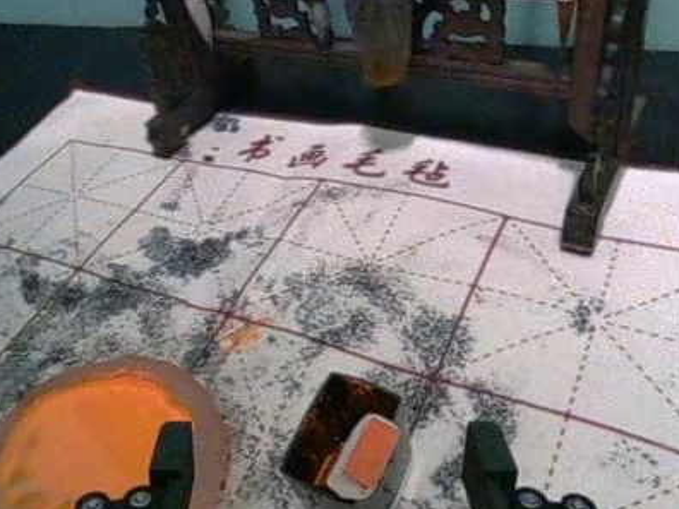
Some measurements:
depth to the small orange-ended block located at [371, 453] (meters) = 0.177
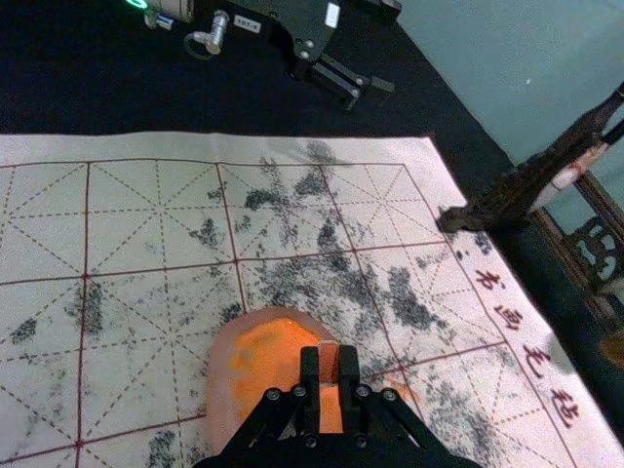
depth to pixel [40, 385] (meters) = 0.206
